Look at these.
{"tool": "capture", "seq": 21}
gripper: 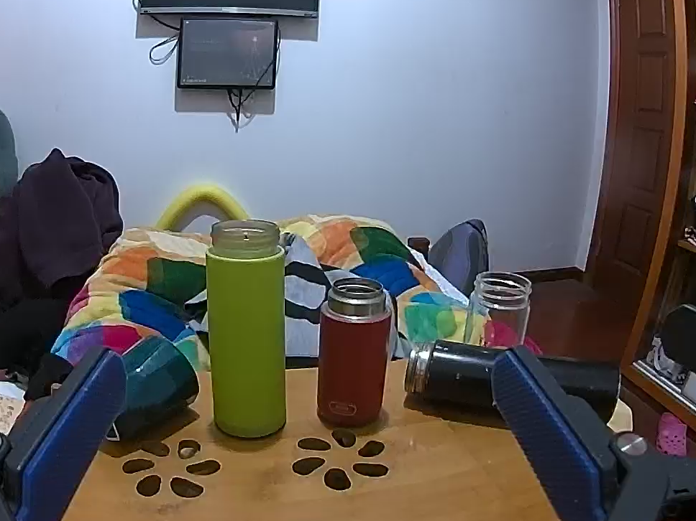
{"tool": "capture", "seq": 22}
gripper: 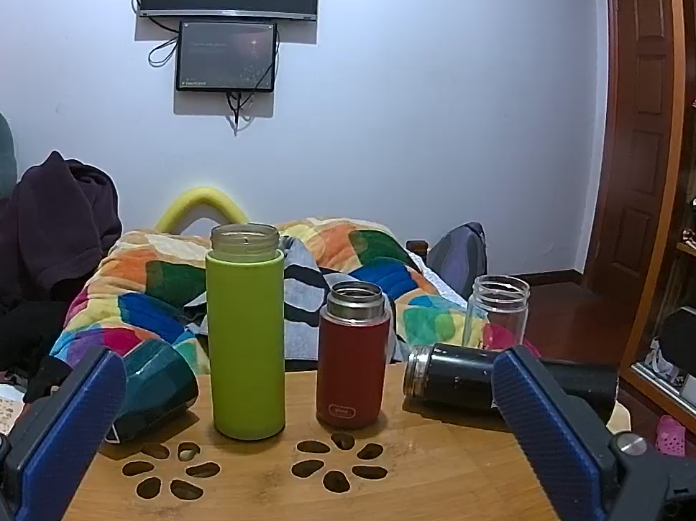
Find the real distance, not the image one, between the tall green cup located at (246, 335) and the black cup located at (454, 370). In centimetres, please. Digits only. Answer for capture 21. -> 19.2
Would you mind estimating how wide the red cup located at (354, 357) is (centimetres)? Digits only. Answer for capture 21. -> 6.1
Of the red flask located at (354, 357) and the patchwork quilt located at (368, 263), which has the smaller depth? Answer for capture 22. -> red flask
